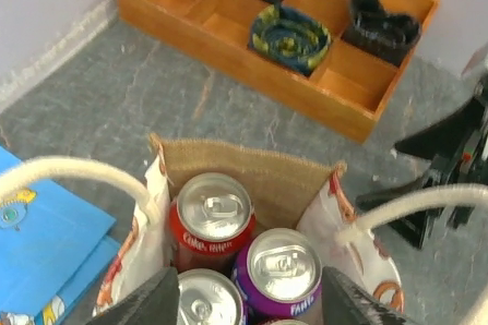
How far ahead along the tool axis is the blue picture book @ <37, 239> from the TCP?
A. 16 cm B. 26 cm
A
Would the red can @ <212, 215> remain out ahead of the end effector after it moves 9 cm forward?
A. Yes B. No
A
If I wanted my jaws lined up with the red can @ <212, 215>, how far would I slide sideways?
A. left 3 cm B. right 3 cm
A
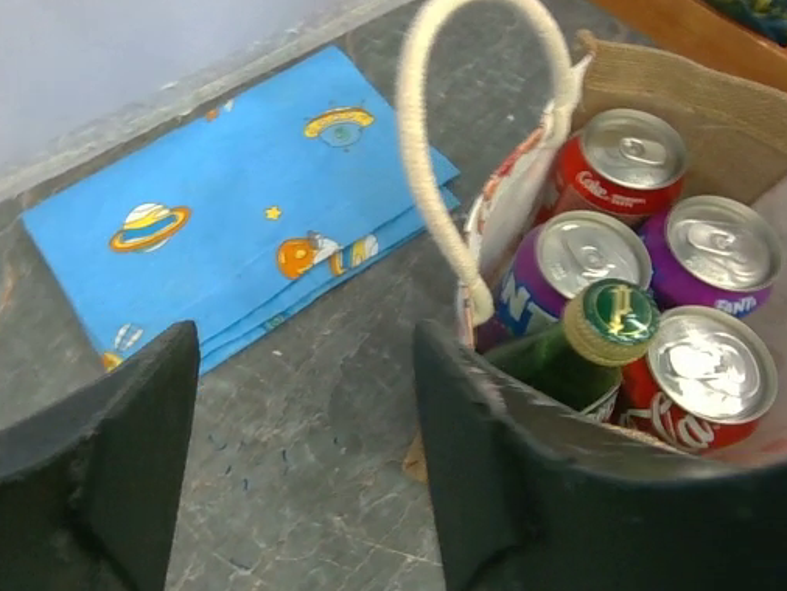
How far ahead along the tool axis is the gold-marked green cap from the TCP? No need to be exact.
3 cm
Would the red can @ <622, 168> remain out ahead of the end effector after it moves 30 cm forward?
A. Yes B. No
B
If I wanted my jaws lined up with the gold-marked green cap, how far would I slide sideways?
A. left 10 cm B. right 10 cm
B
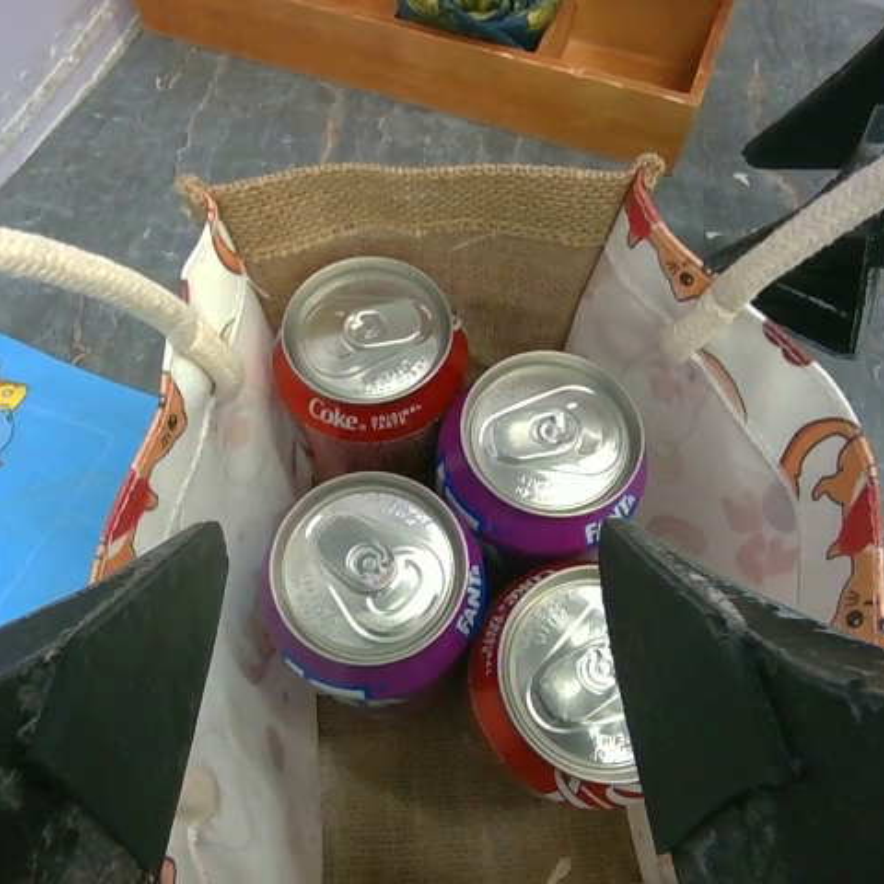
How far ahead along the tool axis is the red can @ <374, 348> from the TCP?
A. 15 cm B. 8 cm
B
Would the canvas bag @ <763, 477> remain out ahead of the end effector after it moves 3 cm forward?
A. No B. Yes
B
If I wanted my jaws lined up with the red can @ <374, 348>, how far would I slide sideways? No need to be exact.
Left 1 cm
